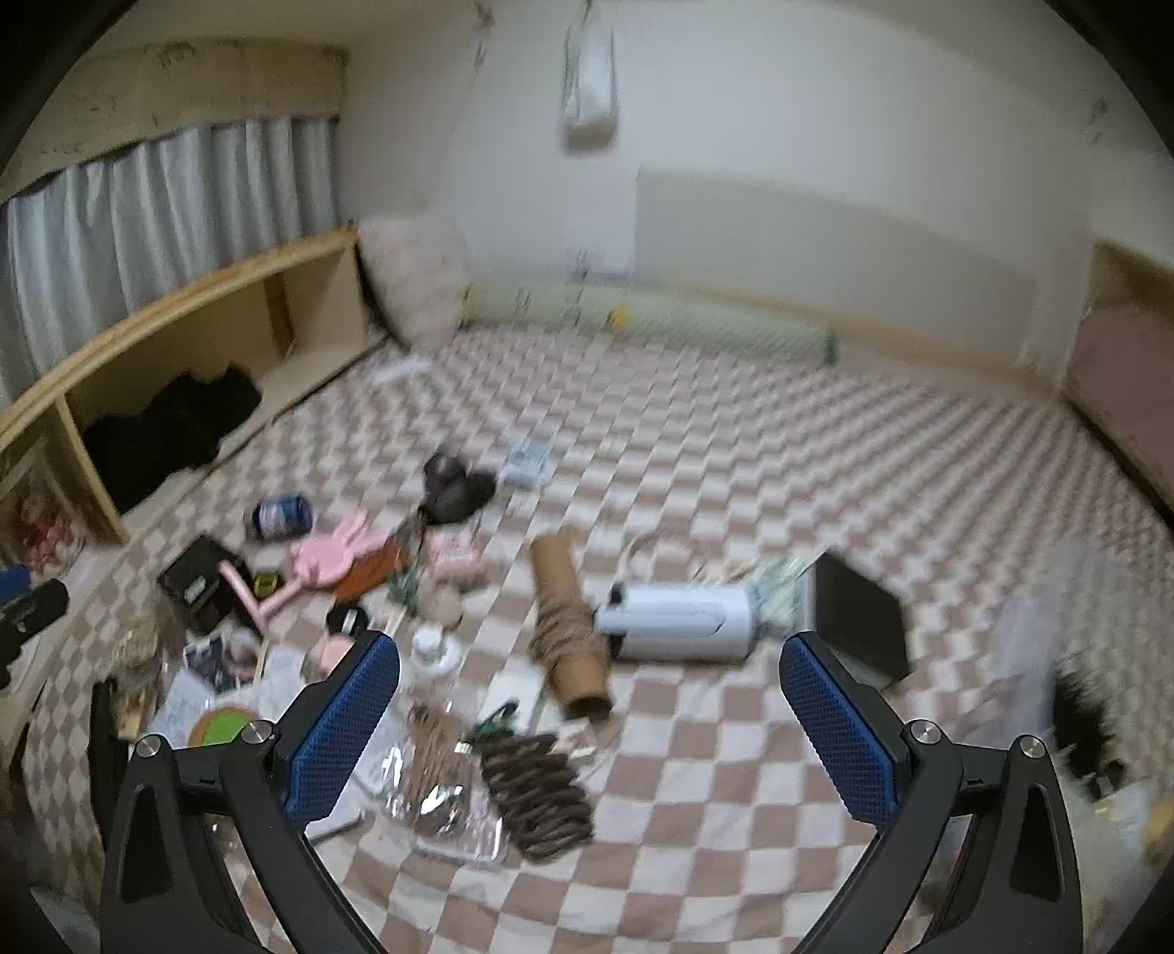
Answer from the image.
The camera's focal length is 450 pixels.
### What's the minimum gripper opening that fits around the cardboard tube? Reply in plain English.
The real width of the cardboard tube is roughly 5.9 cm.

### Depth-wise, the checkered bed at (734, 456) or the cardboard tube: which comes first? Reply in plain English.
Weighing the checkered bed against the cardboard tube for camera distance, the nearer is the cardboard tube.

